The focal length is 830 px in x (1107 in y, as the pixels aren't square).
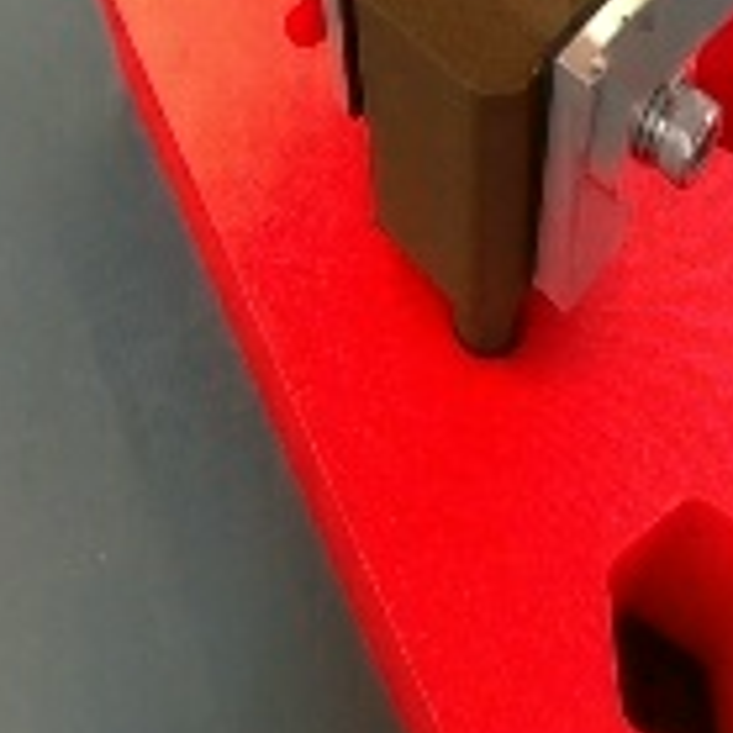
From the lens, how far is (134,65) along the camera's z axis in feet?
0.664

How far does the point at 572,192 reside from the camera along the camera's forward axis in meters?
0.116

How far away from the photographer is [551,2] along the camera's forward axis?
11.2cm

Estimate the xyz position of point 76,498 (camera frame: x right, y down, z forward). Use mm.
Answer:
(-68, 23, 201)

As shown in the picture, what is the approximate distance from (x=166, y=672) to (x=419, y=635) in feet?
0.246

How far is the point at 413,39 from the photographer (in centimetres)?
11.2

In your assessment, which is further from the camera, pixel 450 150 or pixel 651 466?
pixel 651 466

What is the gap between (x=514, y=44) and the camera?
0.109m

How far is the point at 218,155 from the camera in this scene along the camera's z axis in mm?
172

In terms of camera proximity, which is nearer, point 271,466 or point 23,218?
point 271,466

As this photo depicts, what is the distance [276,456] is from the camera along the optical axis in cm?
20.2

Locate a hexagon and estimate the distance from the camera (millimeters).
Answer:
(709, 645), 168 millimeters

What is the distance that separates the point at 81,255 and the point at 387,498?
0.123m

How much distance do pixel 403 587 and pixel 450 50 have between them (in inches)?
2.58

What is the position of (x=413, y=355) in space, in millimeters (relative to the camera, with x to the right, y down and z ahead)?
(9, -2, 153)

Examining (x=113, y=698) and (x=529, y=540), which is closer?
(x=529, y=540)

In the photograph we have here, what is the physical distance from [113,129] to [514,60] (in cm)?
16.5

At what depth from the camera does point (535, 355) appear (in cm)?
15.1
